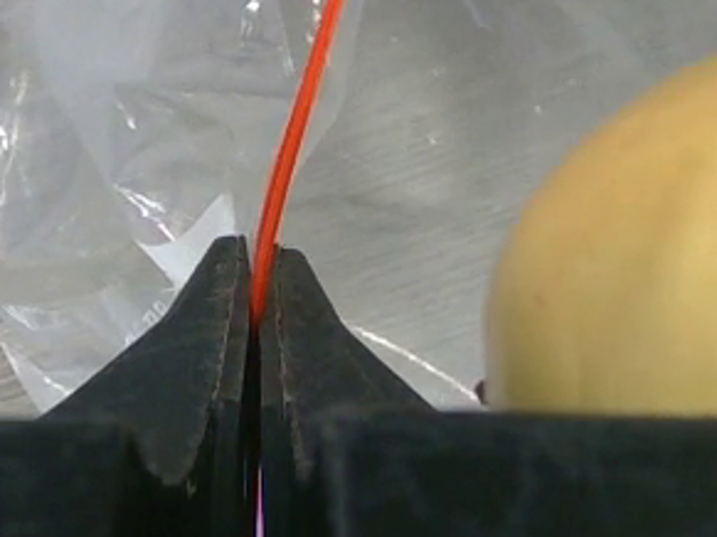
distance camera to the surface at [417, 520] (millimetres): 34
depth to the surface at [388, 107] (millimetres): 310
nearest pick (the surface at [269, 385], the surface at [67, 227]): surface at [269, 385]
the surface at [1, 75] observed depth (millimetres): 309
